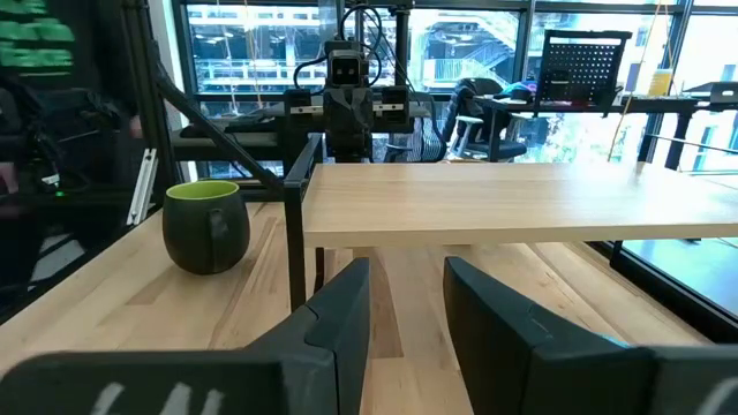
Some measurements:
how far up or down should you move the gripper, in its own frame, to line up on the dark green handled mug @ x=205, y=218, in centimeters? down by 11.1
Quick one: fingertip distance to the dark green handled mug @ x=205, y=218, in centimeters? 39.5
